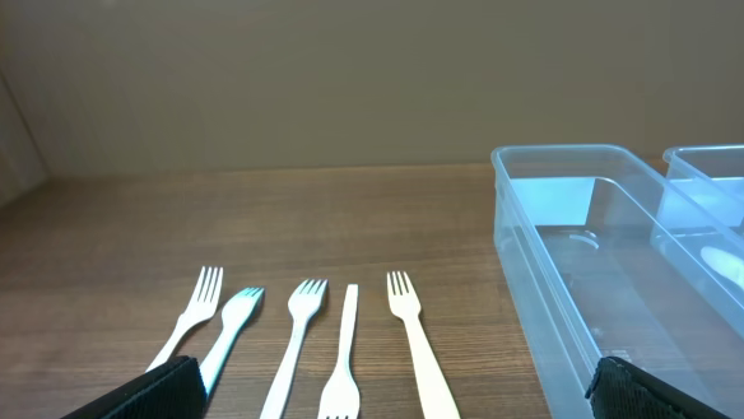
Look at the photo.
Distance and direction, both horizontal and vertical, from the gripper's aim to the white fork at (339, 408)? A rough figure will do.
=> Left: 0.04 m, then down: 0.16 m
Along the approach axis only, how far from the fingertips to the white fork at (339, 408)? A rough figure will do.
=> 0.12 m
